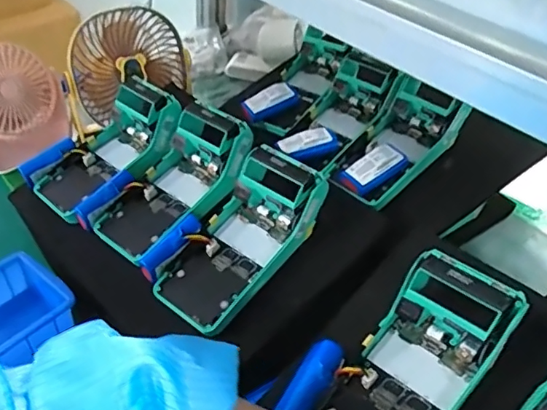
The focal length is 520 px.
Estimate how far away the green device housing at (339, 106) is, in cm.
60.2
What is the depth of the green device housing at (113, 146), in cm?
56.5
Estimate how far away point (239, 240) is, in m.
0.45
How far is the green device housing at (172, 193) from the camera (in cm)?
52.1
